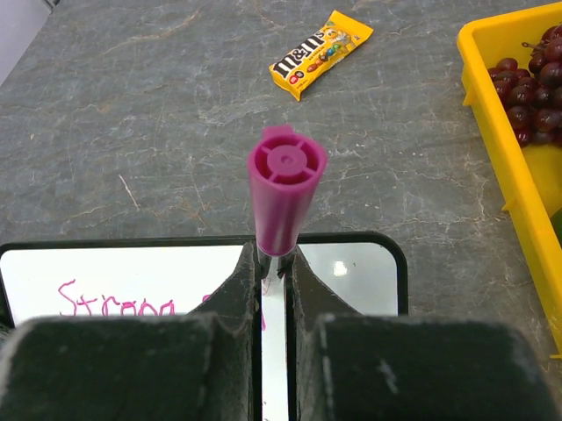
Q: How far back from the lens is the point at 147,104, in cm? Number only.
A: 49.4
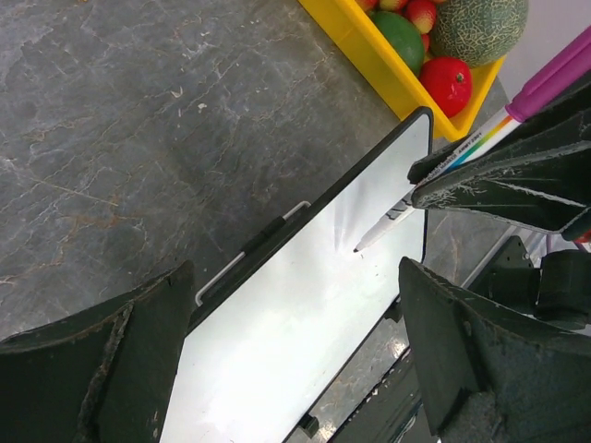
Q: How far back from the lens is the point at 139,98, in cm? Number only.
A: 32.0
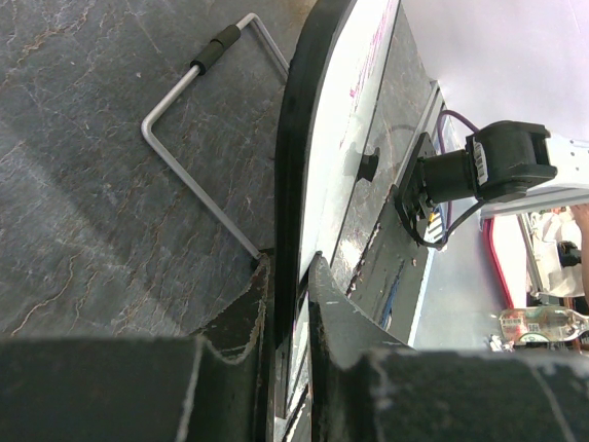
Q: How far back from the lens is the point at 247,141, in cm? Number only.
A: 26.8
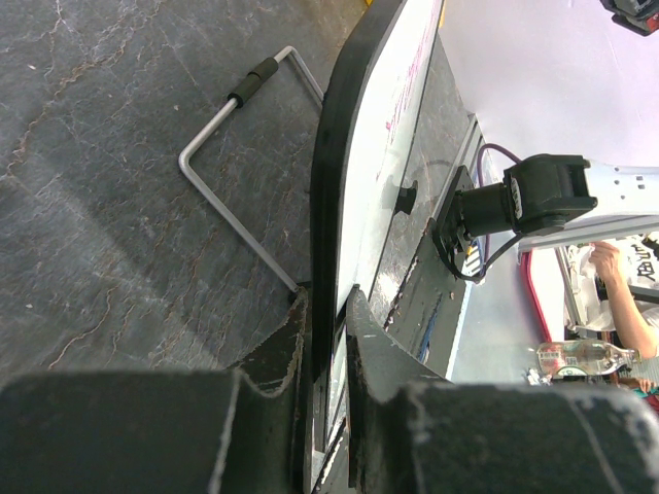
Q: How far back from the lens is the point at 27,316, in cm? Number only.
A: 14.0
